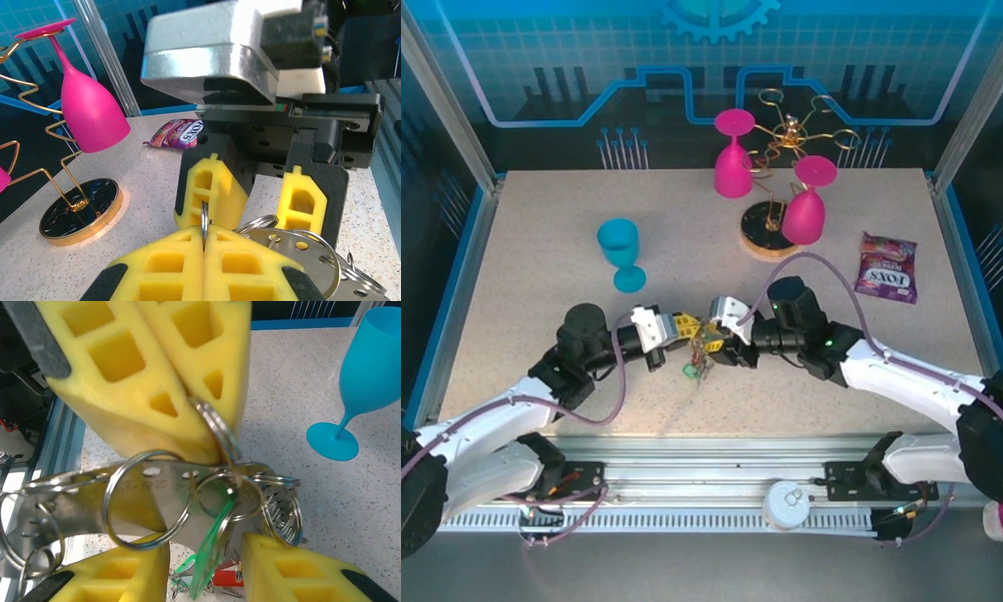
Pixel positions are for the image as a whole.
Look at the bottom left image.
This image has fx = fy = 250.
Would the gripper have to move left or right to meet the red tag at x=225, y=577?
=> The red tag at x=225, y=577? right.
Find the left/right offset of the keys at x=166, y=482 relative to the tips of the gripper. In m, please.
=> Roughly 0.011 m to the left.
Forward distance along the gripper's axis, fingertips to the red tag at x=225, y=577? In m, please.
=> 0.080 m forward.
